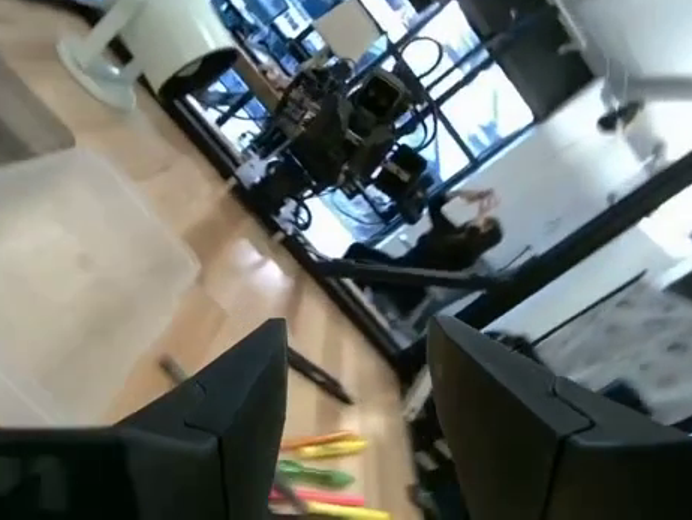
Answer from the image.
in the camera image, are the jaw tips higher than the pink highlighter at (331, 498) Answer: Yes.
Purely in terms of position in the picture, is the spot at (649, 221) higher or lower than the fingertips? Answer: In the picture, the spot at (649, 221) appears higher than the fingertips.
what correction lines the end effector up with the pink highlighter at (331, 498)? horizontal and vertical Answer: Shift 0.0 centimetres to the left and 27.9 centimetres down.
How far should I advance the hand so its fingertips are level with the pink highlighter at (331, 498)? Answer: Around 21.9 centimetres forward.
